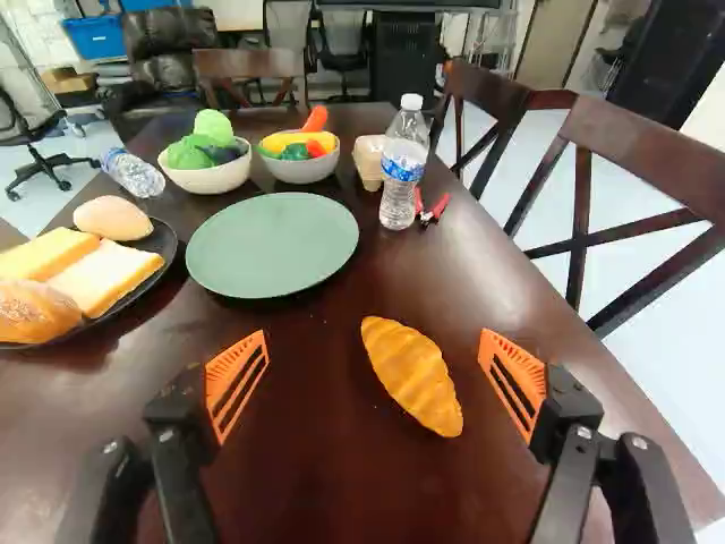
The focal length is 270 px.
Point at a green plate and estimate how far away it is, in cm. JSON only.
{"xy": [275, 244], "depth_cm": 42.8}
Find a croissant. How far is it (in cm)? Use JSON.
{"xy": [409, 365], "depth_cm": 25.0}
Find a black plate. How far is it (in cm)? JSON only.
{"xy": [162, 243], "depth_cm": 42.5}
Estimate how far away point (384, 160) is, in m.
0.395
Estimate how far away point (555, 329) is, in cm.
32.9
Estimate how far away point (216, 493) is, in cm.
21.7
